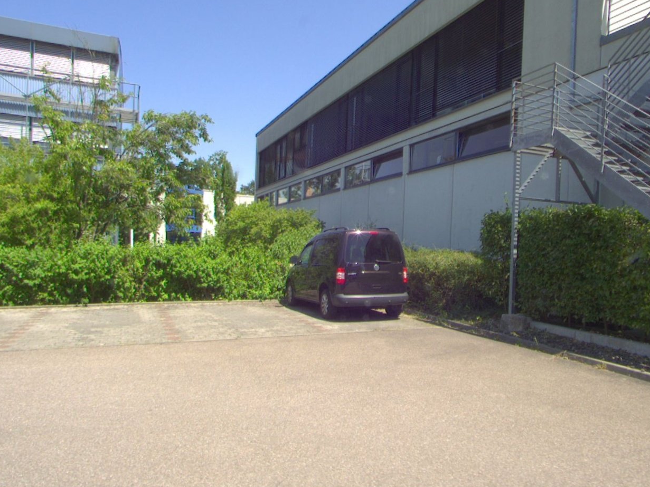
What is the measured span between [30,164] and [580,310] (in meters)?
12.4

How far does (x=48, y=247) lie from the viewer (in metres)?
13.8

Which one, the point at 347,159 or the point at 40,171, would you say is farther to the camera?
the point at 347,159

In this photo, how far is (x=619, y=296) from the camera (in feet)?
23.3

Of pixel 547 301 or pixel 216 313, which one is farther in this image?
pixel 216 313

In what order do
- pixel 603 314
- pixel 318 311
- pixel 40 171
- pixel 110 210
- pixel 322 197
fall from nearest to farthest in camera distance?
1. pixel 603 314
2. pixel 318 311
3. pixel 40 171
4. pixel 110 210
5. pixel 322 197

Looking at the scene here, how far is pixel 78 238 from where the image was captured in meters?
15.1

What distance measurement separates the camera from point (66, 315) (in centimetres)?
1100

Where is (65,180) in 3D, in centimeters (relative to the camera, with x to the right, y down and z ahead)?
(-674, -157, 1391)

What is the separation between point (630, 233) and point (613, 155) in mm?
1956

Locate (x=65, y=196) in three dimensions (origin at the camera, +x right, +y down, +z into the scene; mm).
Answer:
(-7065, -1247, 14600)

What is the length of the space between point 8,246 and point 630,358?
42.5 ft

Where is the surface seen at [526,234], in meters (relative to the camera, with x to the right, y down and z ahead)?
(3.51, -0.16, 8.87)

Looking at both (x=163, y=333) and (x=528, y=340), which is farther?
(x=163, y=333)

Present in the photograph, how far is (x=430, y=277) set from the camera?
11.1 metres

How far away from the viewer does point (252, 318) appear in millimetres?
10871

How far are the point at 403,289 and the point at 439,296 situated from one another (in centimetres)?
76

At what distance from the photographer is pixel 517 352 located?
25.5ft

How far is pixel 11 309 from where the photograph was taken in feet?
38.4

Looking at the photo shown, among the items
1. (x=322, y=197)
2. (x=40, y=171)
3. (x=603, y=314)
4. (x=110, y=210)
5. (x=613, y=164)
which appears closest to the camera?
(x=603, y=314)

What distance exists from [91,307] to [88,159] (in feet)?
11.3

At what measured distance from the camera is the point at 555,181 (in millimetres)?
11227

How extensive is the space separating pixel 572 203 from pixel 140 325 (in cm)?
840
